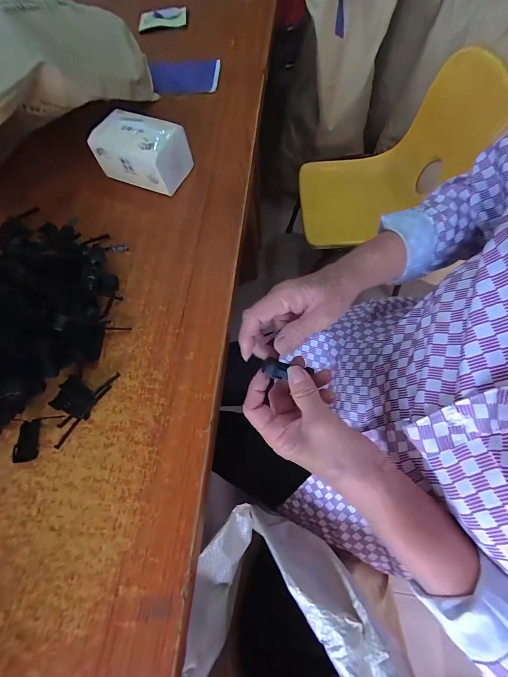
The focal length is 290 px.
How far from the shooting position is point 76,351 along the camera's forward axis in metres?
0.368

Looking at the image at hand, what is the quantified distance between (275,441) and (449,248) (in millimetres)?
288

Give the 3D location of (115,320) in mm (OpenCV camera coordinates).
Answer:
(-192, -26, 400)

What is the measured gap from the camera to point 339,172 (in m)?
0.854

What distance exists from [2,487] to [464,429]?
46.6 cm

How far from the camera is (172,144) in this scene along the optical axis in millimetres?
455

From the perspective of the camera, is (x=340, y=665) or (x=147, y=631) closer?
(x=147, y=631)

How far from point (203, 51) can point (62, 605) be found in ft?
3.722

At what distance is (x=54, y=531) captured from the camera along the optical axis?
0.305 meters

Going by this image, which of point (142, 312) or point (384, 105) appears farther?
point (384, 105)

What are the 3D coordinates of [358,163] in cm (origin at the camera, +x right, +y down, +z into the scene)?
(30.9, -51.8, 85.0)

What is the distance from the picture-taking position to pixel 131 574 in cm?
28.6

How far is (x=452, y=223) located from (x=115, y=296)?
0.429 meters

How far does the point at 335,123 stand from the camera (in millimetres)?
929

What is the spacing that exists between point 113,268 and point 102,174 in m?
0.202

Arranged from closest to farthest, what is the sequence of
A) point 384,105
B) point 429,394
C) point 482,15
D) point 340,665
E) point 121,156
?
point 429,394
point 340,665
point 121,156
point 482,15
point 384,105

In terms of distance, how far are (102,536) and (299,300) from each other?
0.317 metres

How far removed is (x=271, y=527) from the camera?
36.1cm

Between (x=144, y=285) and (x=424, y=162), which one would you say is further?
(x=424, y=162)

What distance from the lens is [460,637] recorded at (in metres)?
0.204

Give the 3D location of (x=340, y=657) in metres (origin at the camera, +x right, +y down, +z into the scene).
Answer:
(0.090, 0.332, 0.299)

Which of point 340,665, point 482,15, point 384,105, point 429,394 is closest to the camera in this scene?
point 429,394

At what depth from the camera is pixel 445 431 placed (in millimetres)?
221
